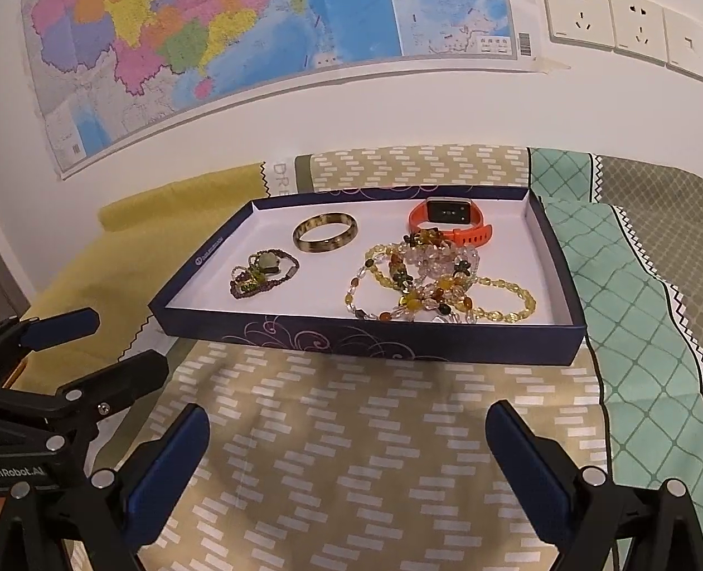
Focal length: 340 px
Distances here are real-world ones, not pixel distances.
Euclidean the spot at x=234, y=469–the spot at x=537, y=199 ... 30 cm.
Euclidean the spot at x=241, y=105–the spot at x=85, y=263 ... 36 cm.
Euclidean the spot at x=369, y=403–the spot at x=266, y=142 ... 40 cm.
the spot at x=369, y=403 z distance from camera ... 18 cm.
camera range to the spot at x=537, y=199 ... 26 cm.
